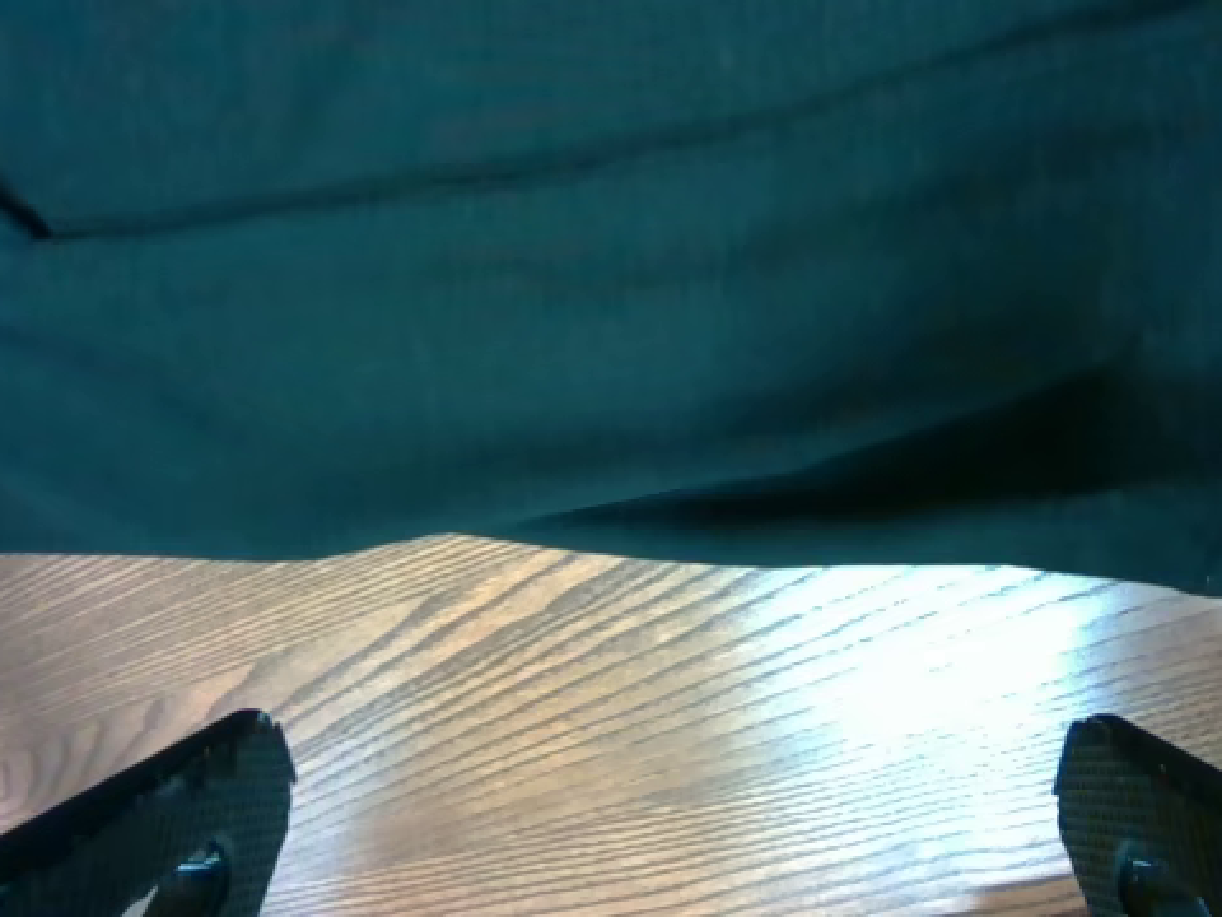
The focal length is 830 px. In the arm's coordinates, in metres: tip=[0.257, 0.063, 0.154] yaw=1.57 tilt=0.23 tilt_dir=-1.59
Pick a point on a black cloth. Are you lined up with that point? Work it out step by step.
Black cloth: pixel (823, 281)
Going straight down, the gripper lands at: (806, 350)
Gap right in the picture: about 0.003 m
Gap up in the picture: about 0.020 m
Picture right, in the arm's axes = (cos(yaw), sin(yaw)) = (cos(1.57), sin(1.57)) = (0.001, 1.000)
Picture up, in the arm's axes = (-sin(yaw), cos(yaw)) = (-1.000, 0.001)
Move = gap right * picture right + gap up * picture up = 0.003 * (0.001, 1.000) + 0.020 * (-1.000, 0.001) = (-0.020, 0.003) m
New position = tip + move = (0.257, 0.063) + (-0.020, 0.003) = (0.237, 0.066) m
Distance to move = sqrt((-0.020)^2 + 0.003^2) = 0.02022 m
Lined up (within 0.02 m)? 0.02022 >= 0.02, so no
